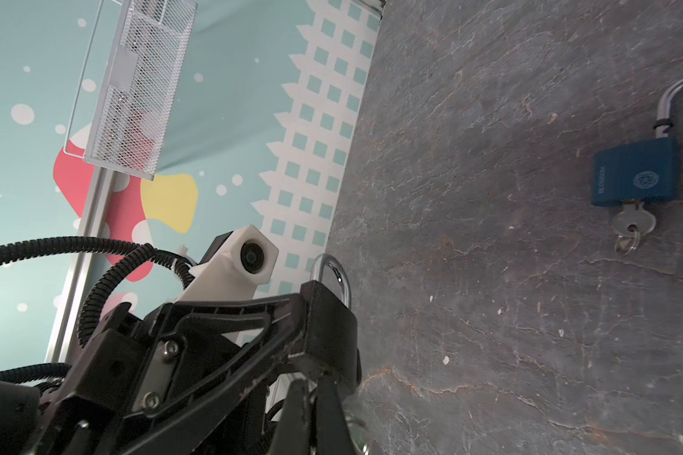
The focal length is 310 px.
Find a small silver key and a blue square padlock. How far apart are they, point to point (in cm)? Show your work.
Small silver key: at (634, 222), depth ≈ 19.0 cm
Blue square padlock: at (634, 169), depth ≈ 19.1 cm
Gap across the image ≈ 3.1 cm
Depth gap = 19.1 - 19.0 = 0.1 cm
Straight-line distance = √(gap across the image² + depth gap²) = √(3.1² + 0.1²) = 3.1 cm
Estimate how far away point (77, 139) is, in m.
0.530
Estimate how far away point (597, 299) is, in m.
0.204
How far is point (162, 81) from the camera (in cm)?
44.2
